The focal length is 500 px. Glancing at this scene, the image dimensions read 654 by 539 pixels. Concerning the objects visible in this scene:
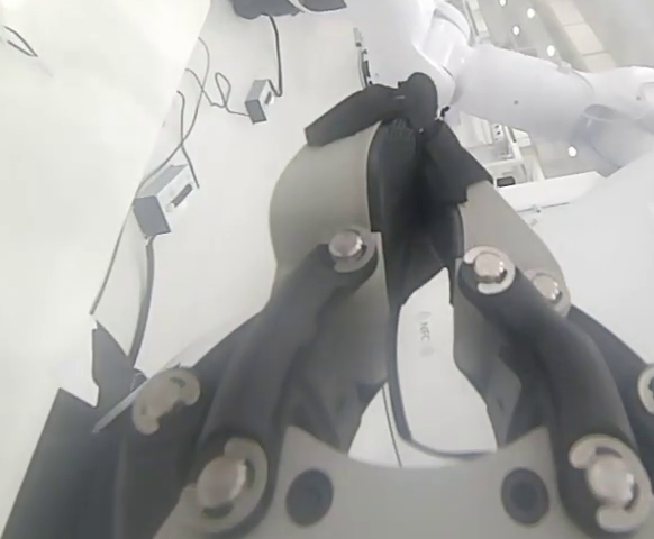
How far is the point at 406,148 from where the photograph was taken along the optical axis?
11.9cm

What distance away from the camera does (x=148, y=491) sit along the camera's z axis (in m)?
0.080

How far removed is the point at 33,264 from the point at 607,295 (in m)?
0.417

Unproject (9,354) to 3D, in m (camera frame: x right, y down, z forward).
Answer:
(-0.196, 0.043, 0.399)

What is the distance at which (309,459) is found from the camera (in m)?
0.074

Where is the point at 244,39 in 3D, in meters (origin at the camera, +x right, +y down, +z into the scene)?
(-0.440, -1.244, 2.611)

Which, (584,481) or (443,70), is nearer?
(584,481)

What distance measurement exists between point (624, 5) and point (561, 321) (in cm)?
574.0

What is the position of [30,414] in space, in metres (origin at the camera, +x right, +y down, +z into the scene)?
(-0.185, 0.083, 0.414)

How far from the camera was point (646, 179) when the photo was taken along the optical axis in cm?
38.3

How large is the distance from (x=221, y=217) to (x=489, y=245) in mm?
2153

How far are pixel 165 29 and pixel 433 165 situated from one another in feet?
1.938

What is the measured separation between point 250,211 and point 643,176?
2146 millimetres

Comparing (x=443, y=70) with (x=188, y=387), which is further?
(x=443, y=70)

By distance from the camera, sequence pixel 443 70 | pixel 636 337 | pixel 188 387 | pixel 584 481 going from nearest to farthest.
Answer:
pixel 584 481 < pixel 188 387 < pixel 636 337 < pixel 443 70

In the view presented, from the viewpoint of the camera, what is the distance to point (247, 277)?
2.328 m

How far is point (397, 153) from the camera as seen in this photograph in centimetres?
11.6

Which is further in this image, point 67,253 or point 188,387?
point 67,253

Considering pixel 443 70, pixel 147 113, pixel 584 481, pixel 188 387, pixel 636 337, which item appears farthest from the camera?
pixel 147 113

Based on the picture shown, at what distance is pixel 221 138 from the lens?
2.264 m

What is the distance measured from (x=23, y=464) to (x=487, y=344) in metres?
0.396

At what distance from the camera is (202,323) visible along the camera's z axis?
197.1 cm

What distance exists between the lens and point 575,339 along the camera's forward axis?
0.078 metres
